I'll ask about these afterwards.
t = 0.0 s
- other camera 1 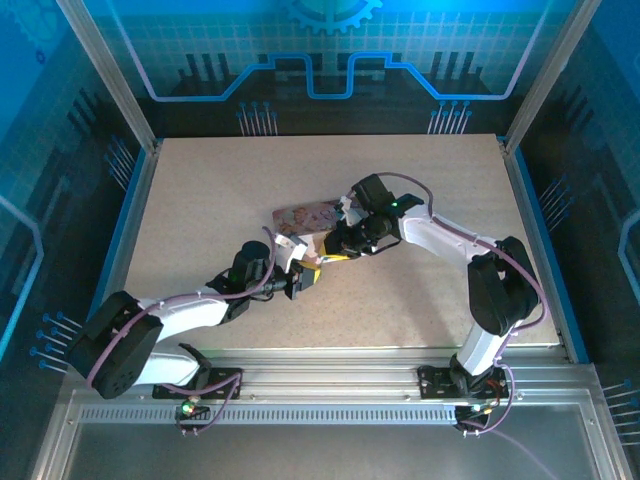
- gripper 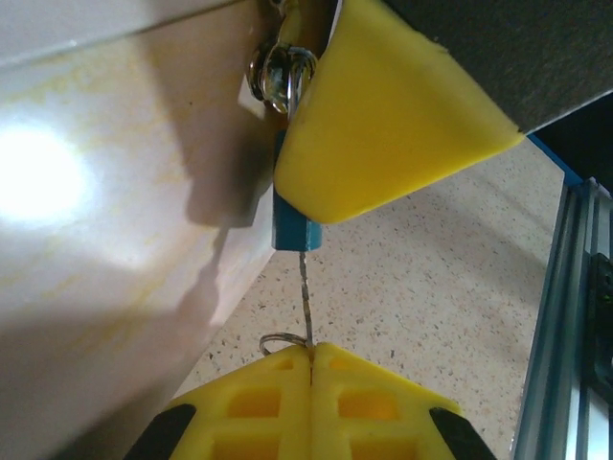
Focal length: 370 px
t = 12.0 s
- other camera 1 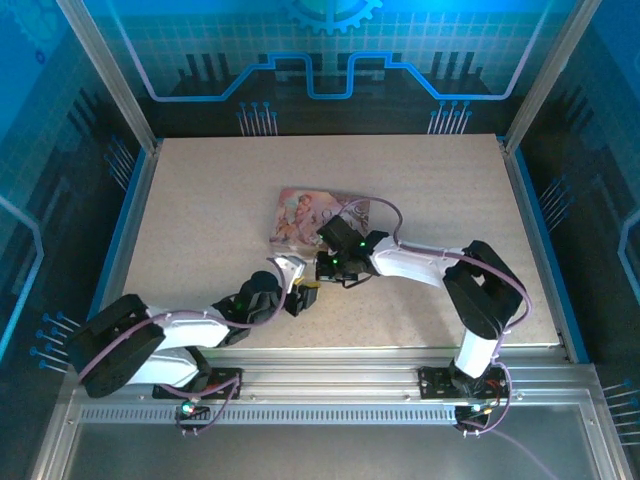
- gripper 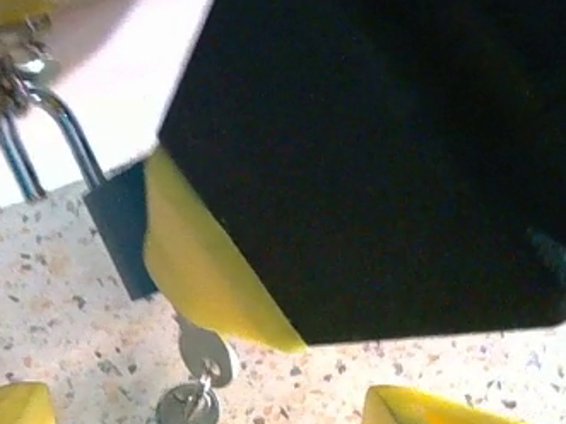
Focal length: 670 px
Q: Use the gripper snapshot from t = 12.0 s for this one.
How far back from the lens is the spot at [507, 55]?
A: approx. 74 millimetres
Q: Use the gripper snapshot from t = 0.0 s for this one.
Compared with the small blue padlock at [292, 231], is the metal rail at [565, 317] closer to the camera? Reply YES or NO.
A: NO
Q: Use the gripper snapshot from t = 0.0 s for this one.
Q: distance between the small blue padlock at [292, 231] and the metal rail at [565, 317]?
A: approx. 374 millimetres
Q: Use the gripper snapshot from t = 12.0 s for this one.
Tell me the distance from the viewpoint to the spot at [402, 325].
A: approx. 83 millimetres
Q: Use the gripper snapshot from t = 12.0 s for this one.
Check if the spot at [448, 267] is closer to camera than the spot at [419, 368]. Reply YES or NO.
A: YES
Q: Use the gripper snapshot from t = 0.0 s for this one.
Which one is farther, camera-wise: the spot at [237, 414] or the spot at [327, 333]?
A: the spot at [327, 333]
